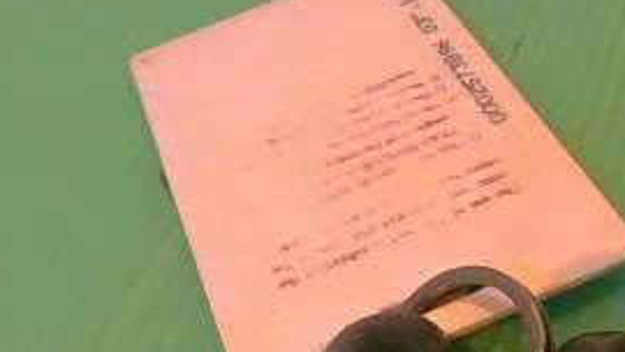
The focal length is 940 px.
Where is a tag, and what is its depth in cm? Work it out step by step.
Position in the image: (350, 151)
Opposite edges: (190, 241), (522, 99)
Span in pixels = √((522 - 190)² + (241 - 99)²) = 361 px
Physical span ≈ 5.1 cm
Distance from the camera = focal length · physical span / span in pixels = 940 · 5.1 / 361 = 13.3 cm
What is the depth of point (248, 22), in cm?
15.9
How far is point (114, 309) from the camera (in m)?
0.14
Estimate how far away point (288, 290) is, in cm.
12.0
